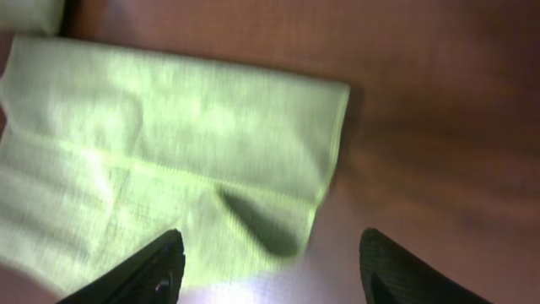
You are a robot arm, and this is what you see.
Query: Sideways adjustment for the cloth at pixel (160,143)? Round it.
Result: left by 9 centimeters
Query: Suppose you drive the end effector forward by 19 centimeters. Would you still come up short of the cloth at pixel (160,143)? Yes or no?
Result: no
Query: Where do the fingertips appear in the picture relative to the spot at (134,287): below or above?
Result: above
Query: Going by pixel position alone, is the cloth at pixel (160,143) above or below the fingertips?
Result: above
